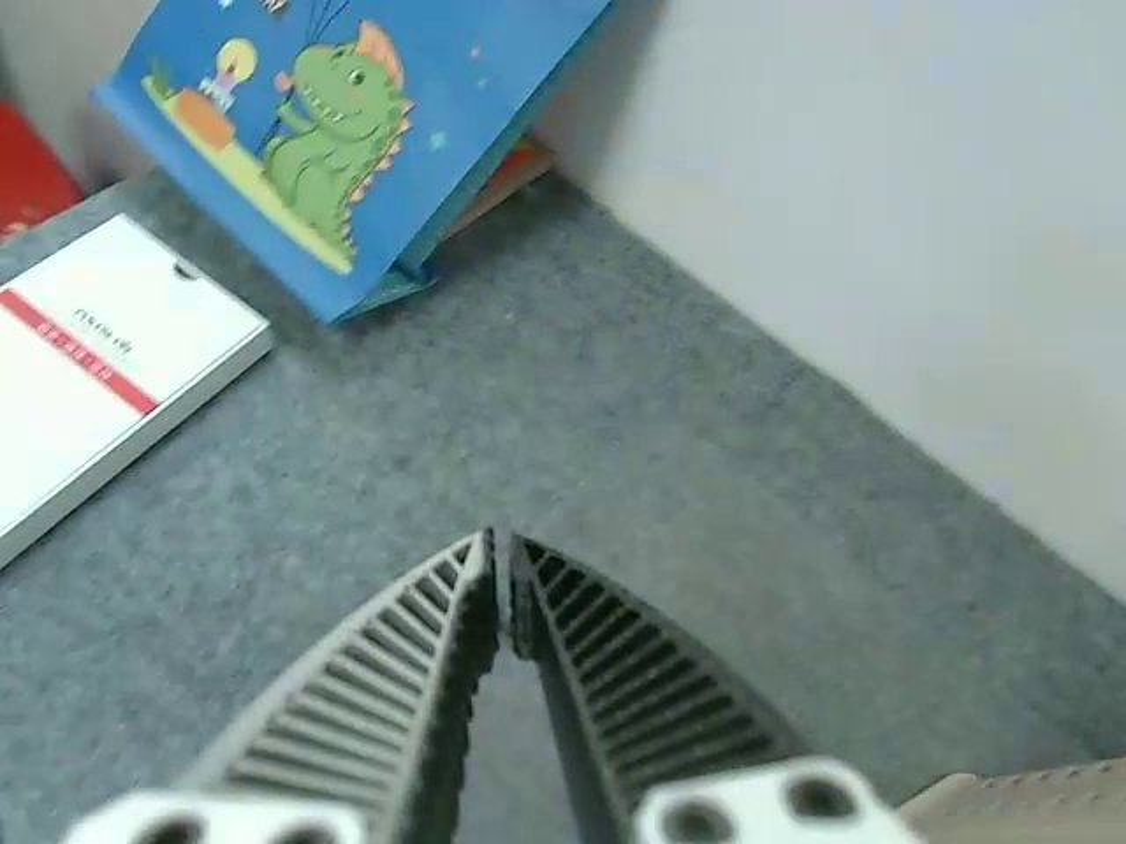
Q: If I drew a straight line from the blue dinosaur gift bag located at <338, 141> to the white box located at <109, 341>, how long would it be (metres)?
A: about 0.149 m
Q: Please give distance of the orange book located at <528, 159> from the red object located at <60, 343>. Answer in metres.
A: about 0.300 m
